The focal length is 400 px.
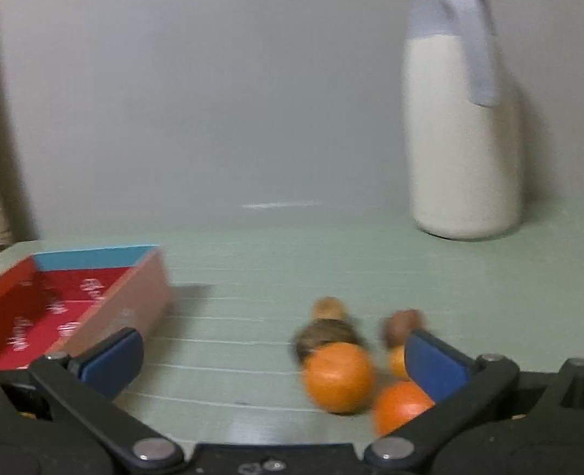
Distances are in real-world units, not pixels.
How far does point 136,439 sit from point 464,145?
0.381 metres

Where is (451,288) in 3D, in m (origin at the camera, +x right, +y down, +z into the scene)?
(0.134, 0.042, 0.319)

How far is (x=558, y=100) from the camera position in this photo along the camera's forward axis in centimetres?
43.3

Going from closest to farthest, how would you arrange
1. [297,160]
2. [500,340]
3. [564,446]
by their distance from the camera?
[564,446] → [500,340] → [297,160]

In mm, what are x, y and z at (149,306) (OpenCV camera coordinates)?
(-118, 58, 320)

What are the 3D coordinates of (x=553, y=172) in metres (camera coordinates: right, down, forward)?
(0.358, -0.088, 0.466)

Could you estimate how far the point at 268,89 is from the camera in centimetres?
52.5

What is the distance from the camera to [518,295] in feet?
0.944

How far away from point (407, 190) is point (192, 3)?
406mm

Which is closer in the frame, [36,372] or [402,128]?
[36,372]

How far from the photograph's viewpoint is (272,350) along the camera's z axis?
280mm

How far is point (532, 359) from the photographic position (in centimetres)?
21.6

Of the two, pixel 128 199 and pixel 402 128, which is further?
pixel 128 199

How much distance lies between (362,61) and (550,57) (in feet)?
0.850

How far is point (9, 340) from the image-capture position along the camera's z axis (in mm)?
313

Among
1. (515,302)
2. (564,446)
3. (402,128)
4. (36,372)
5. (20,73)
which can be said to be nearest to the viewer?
(564,446)

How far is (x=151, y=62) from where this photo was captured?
549 millimetres

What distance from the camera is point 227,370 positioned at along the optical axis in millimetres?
264

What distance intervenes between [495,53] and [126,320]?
40.5 cm

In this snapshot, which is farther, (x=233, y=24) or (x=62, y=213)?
(x=62, y=213)

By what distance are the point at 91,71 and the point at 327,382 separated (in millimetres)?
624

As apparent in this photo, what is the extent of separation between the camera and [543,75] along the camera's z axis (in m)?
0.428

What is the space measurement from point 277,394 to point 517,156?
339mm
